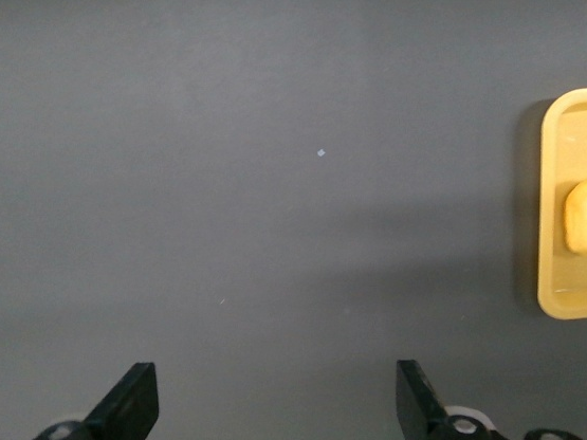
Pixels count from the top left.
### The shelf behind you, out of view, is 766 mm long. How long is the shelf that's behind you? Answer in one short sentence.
The shelf is 766 mm long.

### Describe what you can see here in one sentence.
A mostly bare grey surface is seen from above, with part of a yellow tray holding a smooth yellow object at the right and two black gripper jaws at the bottom.

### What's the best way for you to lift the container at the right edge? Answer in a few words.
By its rim, keeping it level

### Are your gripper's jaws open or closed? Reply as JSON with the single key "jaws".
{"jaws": "open"}

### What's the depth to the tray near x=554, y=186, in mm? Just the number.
449

